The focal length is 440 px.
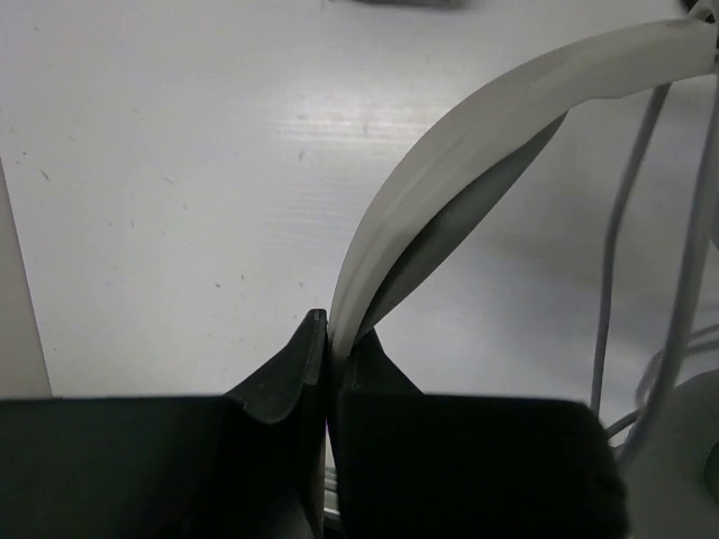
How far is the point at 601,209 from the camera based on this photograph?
10.78 inches

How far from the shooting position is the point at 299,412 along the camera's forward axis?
7.0 centimetres

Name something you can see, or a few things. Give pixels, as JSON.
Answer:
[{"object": "wide band", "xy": [449, 191]}]

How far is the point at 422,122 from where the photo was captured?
28.7cm

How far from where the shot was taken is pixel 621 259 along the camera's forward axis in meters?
0.280

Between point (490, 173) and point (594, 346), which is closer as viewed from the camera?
point (490, 173)

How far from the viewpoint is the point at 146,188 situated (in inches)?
14.11

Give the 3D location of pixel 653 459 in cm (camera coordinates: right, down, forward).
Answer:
(20.9, 13.3, 31.1)

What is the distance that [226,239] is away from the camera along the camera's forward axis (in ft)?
1.158

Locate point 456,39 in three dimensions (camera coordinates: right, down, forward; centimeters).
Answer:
(5.9, -14.3, 26.7)

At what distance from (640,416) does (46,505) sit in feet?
1.185

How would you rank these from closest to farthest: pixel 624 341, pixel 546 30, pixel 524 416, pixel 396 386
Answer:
pixel 524 416 → pixel 396 386 → pixel 546 30 → pixel 624 341

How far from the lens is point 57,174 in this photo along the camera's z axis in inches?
14.88

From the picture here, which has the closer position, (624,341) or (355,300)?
(355,300)

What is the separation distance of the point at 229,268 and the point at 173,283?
5.9 cm

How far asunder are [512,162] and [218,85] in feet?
0.925

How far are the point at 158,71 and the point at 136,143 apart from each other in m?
0.059

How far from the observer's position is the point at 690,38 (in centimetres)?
8.4
